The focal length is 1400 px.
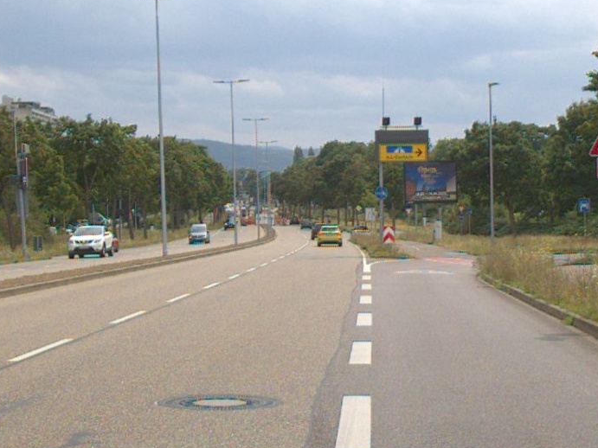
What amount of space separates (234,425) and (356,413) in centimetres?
114

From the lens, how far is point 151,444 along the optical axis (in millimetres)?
9762

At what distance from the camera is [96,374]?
46.8ft

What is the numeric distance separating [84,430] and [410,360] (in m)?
6.05

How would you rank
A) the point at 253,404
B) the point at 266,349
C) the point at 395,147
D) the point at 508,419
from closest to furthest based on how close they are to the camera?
the point at 508,419 → the point at 253,404 → the point at 266,349 → the point at 395,147

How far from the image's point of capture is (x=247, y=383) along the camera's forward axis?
13.4 meters

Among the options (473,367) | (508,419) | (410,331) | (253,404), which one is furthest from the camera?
(410,331)

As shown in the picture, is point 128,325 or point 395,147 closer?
point 128,325

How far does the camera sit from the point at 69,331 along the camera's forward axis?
19791mm

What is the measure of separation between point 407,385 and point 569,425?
285 cm

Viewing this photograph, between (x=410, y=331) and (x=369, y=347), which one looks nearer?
(x=369, y=347)

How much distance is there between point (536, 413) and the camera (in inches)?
444

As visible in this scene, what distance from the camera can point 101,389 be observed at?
1306cm

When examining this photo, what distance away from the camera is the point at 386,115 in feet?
224

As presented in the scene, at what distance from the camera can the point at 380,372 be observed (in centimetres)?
1450

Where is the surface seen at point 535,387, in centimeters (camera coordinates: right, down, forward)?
(224, 148, 1322)

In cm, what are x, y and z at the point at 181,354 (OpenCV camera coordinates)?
(-138, 145, 1642)

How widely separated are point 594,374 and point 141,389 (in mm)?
4817

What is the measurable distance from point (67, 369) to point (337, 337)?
5.13 meters

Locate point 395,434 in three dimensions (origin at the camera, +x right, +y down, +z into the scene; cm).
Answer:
(70, 146, 1017)

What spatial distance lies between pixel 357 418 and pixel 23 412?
2.76 m

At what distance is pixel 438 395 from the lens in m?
12.5

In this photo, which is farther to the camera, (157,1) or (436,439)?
(157,1)
